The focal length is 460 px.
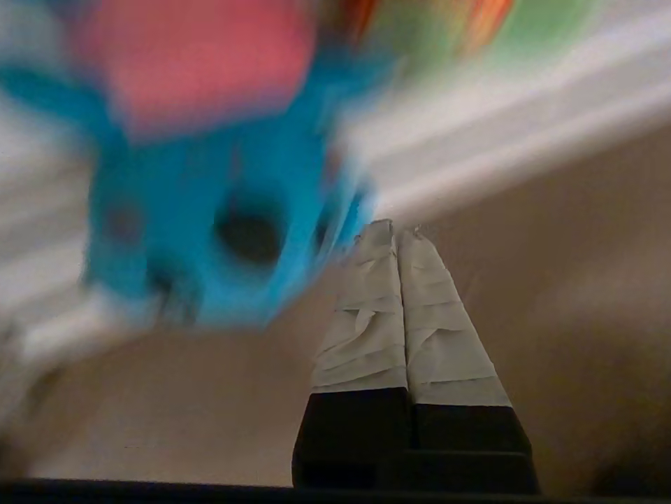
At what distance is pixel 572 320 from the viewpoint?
0.477 meters

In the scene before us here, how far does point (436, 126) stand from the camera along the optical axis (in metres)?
0.326

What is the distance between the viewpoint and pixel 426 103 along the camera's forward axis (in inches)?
12.60

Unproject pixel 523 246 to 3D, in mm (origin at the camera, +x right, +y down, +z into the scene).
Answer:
(185, -5, 443)

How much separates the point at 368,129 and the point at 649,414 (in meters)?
0.497

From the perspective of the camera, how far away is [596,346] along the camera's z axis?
0.493m

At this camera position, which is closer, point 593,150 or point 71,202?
point 71,202

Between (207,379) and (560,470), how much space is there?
0.427 meters

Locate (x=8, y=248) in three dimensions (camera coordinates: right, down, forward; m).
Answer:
(-0.214, -0.002, 0.300)

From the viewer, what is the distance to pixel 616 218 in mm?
448

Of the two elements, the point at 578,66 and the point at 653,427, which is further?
the point at 653,427

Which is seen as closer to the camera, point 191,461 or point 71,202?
point 71,202

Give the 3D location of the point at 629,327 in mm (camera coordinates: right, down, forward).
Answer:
(328, 84, 492)

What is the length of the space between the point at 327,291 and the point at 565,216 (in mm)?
246

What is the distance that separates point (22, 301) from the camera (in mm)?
303

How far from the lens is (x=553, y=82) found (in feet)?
1.071

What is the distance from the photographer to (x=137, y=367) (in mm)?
421

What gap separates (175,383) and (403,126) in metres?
0.313

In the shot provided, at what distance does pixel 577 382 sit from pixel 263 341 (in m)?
0.356

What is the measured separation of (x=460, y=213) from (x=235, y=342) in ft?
0.801

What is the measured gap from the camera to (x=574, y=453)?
52.6cm
